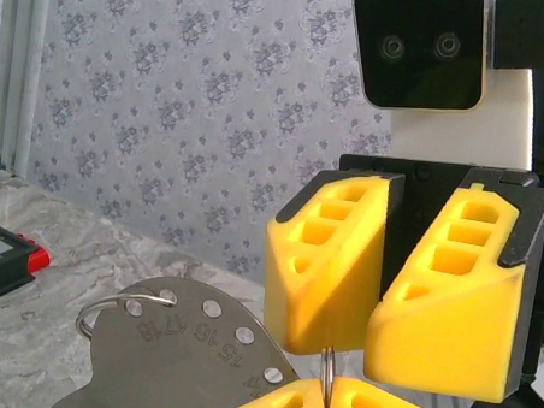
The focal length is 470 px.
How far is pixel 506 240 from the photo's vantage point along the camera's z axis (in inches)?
4.39

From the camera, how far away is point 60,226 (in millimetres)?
663

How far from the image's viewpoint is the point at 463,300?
3.79 inches

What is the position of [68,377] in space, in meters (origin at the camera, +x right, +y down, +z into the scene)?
(-0.186, 0.159, 0.442)

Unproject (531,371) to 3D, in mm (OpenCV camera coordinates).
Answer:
(86, 56, 147)

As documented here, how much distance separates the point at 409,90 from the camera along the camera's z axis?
15.8 centimetres

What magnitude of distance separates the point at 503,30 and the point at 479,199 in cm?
5.3

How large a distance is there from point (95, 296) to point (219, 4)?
42.1 centimetres

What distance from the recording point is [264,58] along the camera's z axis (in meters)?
0.678

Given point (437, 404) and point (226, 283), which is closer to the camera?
point (437, 404)

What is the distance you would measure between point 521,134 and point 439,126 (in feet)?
0.089

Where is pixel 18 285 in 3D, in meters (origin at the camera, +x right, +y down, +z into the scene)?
(-0.271, 0.089, 0.528)

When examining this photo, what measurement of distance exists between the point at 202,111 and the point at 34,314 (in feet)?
1.201

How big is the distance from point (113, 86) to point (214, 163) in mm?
192

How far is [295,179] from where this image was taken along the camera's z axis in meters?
0.715

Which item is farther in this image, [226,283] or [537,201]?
[226,283]

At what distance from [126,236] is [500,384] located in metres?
0.645

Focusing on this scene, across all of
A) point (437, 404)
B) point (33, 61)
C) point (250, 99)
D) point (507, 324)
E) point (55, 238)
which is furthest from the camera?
point (33, 61)

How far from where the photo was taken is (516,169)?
0.494ft

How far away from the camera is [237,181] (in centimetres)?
74.1

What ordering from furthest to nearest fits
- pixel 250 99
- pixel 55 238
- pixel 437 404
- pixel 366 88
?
pixel 250 99 > pixel 55 238 > pixel 437 404 > pixel 366 88

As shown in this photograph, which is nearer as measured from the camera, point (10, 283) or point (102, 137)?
point (10, 283)

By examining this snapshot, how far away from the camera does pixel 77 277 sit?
0.575 meters
